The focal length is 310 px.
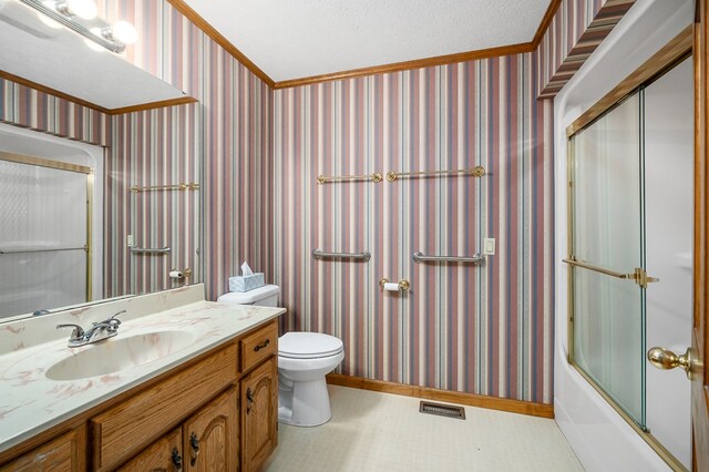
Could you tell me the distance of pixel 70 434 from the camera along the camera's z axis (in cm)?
70

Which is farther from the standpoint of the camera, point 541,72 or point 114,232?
point 541,72

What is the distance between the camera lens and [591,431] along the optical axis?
1.44 metres

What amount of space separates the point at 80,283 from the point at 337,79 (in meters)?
1.99

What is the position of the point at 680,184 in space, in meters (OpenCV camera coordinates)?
(1.40, -0.22, 1.32)

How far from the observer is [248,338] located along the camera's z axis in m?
1.31

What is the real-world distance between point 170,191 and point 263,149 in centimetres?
92

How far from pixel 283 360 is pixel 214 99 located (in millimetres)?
1617

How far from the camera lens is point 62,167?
1.17 metres

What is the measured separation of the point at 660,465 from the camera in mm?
1014

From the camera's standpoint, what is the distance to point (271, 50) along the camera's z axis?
203 centimetres

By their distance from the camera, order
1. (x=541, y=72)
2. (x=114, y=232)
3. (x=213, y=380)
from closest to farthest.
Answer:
(x=213, y=380), (x=114, y=232), (x=541, y=72)

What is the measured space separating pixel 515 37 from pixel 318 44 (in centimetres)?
121

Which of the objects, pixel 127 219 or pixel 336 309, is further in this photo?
pixel 336 309

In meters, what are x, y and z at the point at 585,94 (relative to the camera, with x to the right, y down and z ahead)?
(1.25, -0.76, 1.67)

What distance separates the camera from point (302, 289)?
2408 mm

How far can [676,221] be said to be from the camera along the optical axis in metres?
1.36

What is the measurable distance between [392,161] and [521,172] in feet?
2.74

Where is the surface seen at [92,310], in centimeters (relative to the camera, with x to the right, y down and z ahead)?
(-105, 30, 124)

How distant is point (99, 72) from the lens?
1283mm

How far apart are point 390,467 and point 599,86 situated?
7.22 ft

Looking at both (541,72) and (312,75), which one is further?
(312,75)

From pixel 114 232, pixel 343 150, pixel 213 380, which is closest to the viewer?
pixel 213 380
